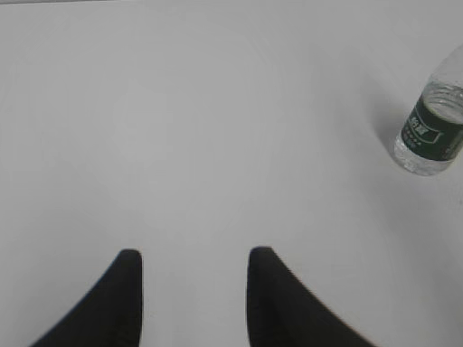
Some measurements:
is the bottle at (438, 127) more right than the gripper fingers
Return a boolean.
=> True
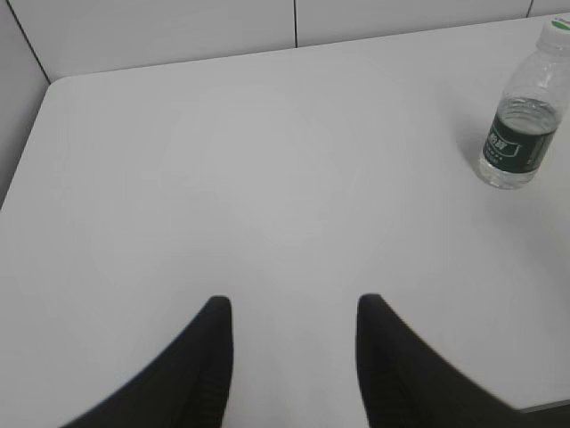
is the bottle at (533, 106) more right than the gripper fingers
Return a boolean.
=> True
